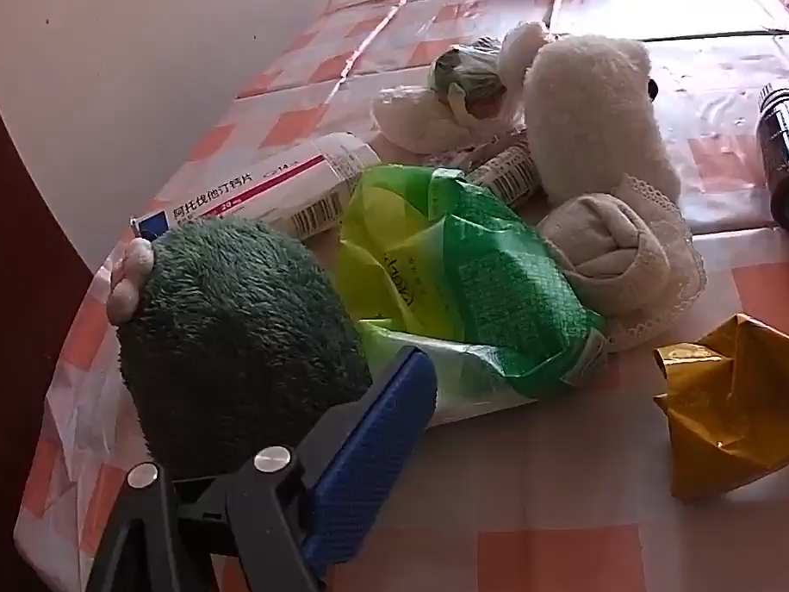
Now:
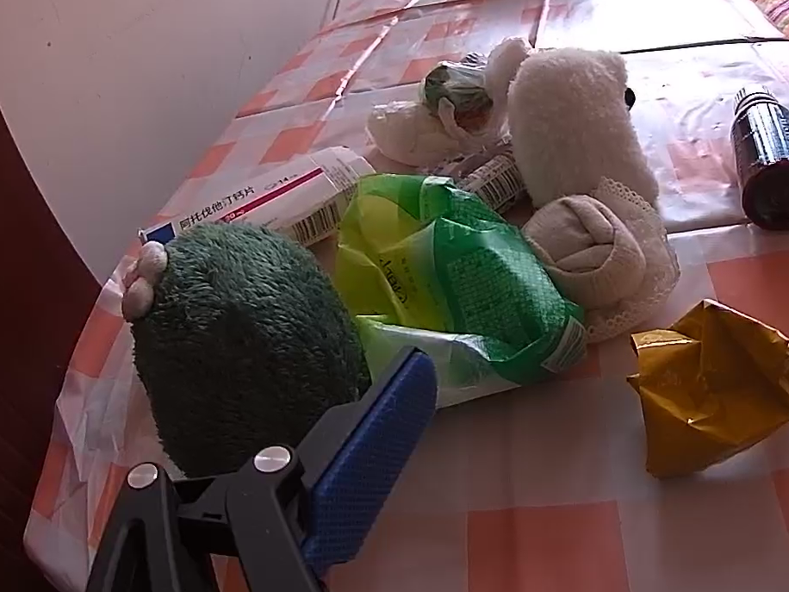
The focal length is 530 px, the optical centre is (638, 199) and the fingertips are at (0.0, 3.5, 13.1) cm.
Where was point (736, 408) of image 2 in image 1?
[767, 430]
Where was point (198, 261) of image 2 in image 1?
[187, 262]
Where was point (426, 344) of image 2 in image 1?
[434, 352]
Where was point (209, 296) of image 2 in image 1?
[199, 301]
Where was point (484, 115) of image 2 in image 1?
[496, 102]
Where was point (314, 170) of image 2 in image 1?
[316, 157]
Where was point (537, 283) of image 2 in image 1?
[557, 291]
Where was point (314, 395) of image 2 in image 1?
[315, 410]
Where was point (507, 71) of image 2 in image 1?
[524, 58]
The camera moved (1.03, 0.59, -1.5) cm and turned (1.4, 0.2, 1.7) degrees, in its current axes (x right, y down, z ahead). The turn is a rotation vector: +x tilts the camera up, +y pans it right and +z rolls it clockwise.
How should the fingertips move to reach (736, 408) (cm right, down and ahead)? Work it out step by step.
In image 1: (767, 430)
Lens distortion: too large to triangulate
Depth by eye ≈ 17.1 cm
Right of the camera ≈ 3.4 cm
Down from the camera ≈ 7.3 cm
From the fingertips = (right, down, depth) - fingertips = (3.4, 7.3, 17.1) - (0.0, 3.5, 13.1) = (3.4, 3.8, 4.0) cm
Would the fingertips close on that exact spot? no
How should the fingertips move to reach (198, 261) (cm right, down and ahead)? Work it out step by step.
In image 1: (187, 262)
Lens distortion: too large to triangulate
Depth by eye ≈ 13.9 cm
Right of the camera ≈ -15.6 cm
Down from the camera ≈ 2.2 cm
From the fingertips = (right, down, depth) - fingertips = (-15.6, 2.2, 13.9) - (0.0, 3.5, 13.1) = (-15.6, -1.3, 0.8) cm
Would the fingertips close on that exact spot? no
